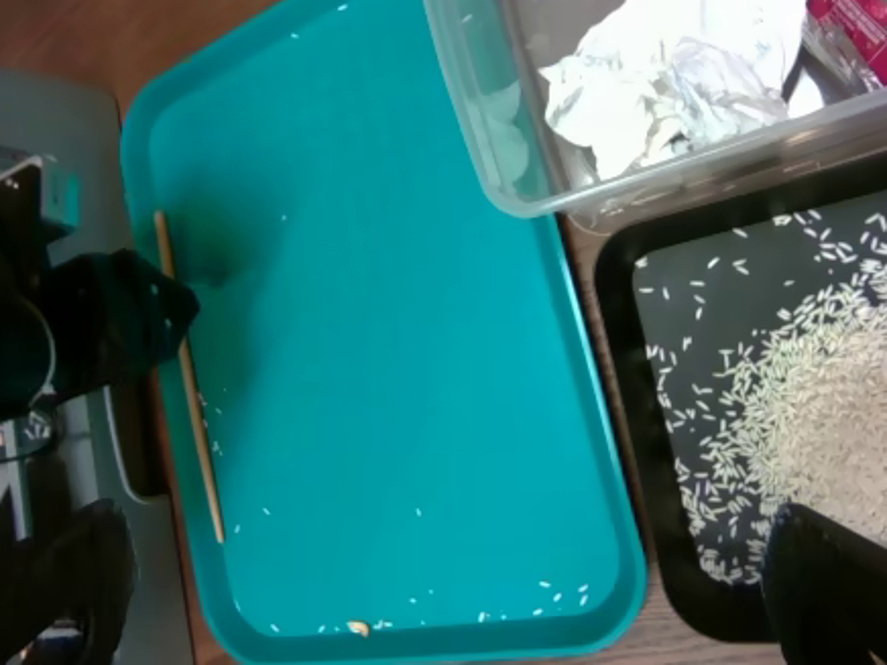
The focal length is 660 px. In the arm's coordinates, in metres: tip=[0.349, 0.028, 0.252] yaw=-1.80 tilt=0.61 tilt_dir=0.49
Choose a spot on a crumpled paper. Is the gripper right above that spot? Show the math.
Crumpled paper: at (666, 66)
Where the gripper would land: (664, 378)
Offset right in the picture ≈ 0.004 m
Offset up in the picture ≈ 0.140 m
Picture right, in the arm's axes = (cos(yaw), sin(yaw)) = (cos(-1.80), sin(-1.80)) = (-0.227, -0.974)
Picture up, in the arm's axes = (-sin(yaw), cos(yaw)) = (0.974, -0.227)
Move = offset right * picture right + offset up * picture up = 0.004 * (-0.227, -0.974) + 0.140 * (0.974, -0.227) = (0.135, -0.036) m
Target = tip + move = (0.349, 0.028) + (0.135, -0.036) = (0.484, -0.008) m
Distance to move = sqrt(0.135^2 + (-0.036)^2) = 0.140 m
Lined up (within 0.02 m)? 0.140 >= 0.02, so no
